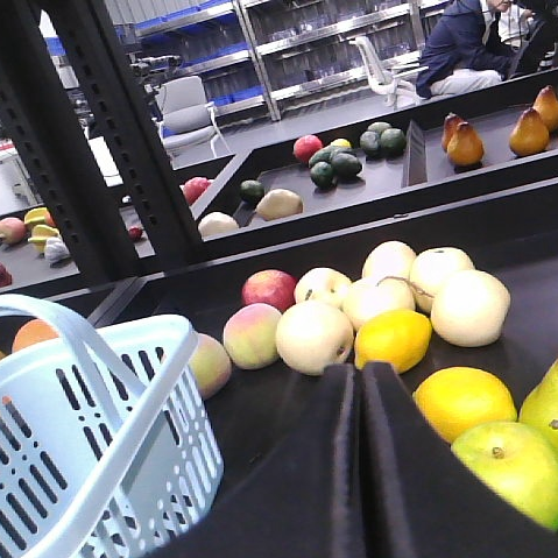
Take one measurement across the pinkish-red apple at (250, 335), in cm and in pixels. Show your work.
True size: about 8.2 cm
Opposite edges: (248, 369), (253, 302)
Size in pixels = sqrt((253 - 248)^2 + (369 - 302)^2) = 67 px
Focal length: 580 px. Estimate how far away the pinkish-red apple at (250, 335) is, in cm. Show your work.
Depth = focal length * true size / size in pixels = 580 * 8.2 / 67 = 71.0 cm
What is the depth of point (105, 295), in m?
0.901
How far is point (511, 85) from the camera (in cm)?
151.8
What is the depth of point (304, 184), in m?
1.389
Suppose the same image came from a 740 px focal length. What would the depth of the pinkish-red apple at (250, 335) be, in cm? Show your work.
Depth = focal length * true size / size in pixels = 740 * 8.2 / 67 = 90.6 cm
